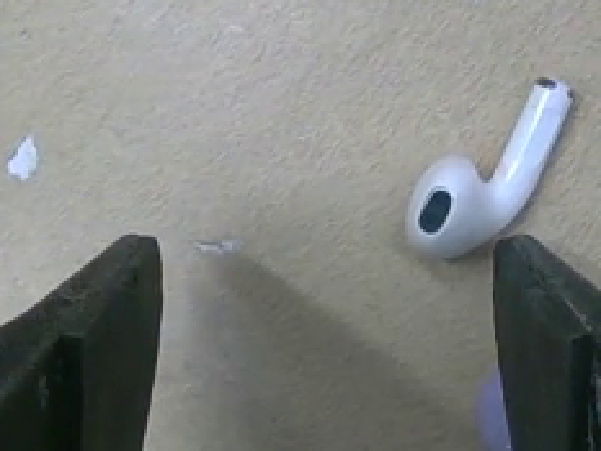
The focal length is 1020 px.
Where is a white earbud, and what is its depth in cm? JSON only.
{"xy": [457, 207], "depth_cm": 15.6}
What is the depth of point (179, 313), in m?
0.17
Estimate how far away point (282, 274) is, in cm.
16.3
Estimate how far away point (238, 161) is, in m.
0.17
